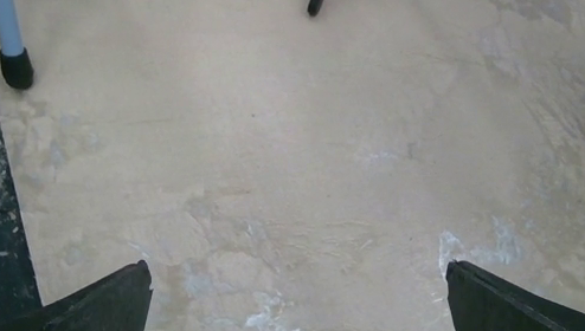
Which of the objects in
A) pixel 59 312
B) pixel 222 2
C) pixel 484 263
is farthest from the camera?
pixel 222 2

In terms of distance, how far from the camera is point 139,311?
0.136 m

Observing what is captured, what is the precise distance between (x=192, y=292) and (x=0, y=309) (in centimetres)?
11.1

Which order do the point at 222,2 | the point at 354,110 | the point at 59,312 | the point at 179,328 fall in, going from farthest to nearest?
the point at 222,2 > the point at 354,110 > the point at 179,328 > the point at 59,312

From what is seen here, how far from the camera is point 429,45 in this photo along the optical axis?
1.299 feet

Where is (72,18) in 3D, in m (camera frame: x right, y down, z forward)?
(-0.164, -0.110, 0.384)

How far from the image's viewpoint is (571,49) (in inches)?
15.90

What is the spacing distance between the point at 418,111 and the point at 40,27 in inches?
11.22

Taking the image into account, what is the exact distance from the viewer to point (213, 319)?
311 millimetres

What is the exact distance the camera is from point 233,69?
37.7 cm

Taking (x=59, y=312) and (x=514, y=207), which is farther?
(x=514, y=207)

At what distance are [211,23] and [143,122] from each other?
0.095m

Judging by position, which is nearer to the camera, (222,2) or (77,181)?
(77,181)

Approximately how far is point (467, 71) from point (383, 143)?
9.4cm

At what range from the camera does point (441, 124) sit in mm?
371

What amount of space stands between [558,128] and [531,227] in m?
0.084

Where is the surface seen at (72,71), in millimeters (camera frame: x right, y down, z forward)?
(-157, -67, 367)

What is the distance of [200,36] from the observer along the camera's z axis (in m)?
0.385

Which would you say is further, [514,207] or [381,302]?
[514,207]

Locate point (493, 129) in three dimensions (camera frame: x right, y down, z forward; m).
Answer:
(0.147, -0.027, 0.372)

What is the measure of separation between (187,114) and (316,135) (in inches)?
3.60

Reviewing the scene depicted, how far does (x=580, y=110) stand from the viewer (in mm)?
382

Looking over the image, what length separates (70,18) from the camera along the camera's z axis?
384 mm
